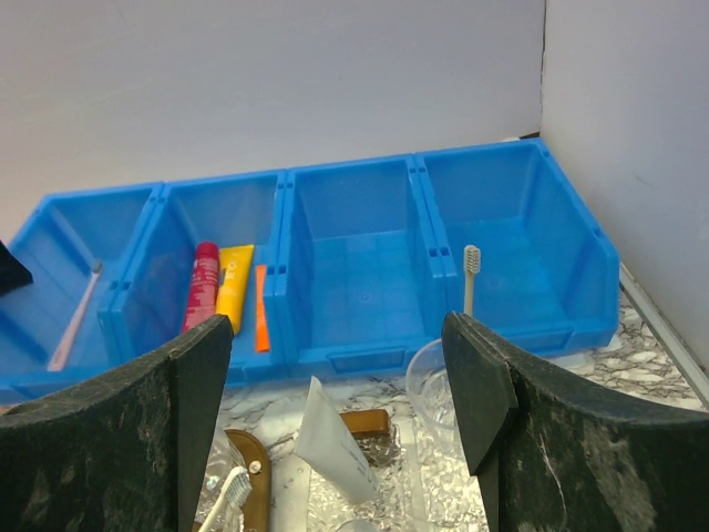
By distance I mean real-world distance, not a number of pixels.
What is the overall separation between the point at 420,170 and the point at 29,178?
2.044ft

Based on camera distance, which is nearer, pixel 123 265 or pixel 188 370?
pixel 188 370

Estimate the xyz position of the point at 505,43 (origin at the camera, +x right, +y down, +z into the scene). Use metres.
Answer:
(0.213, -0.320, 0.617)

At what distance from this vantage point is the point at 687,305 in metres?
0.441

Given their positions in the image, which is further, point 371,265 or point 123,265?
point 371,265

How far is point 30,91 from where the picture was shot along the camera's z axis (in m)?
0.599

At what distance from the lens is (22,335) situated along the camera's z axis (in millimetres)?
474

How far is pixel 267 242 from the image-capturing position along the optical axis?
2.028 feet

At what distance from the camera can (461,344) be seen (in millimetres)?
126

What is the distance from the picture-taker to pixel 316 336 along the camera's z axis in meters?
0.521

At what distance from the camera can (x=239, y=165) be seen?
710mm

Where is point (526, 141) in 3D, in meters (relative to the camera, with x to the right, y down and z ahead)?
(0.202, -0.150, 0.515)

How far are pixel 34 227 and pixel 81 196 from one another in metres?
0.065

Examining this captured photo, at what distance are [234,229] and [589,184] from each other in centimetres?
48.9

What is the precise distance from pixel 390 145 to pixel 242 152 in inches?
9.40

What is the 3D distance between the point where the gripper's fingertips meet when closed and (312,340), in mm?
376

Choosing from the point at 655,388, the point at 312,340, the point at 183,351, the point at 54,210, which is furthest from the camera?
the point at 54,210

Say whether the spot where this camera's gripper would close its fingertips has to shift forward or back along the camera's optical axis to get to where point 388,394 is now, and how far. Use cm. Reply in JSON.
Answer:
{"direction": "forward", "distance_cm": 30.5}

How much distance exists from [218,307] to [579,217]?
1.356 ft

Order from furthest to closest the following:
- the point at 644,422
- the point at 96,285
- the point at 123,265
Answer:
1. the point at 96,285
2. the point at 123,265
3. the point at 644,422

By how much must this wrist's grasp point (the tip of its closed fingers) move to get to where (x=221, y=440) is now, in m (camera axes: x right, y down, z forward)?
(-0.109, 0.129, 0.222)

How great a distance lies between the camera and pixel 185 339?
11.6 centimetres

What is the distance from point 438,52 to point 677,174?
13.87 inches

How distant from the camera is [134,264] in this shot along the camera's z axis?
0.458 m

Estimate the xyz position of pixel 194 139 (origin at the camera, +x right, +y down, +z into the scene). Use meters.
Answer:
(-0.250, -0.199, 0.670)

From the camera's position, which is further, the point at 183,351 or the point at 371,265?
the point at 371,265

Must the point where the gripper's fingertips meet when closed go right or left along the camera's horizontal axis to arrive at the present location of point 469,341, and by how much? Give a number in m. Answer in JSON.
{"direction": "right", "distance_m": 0.037}
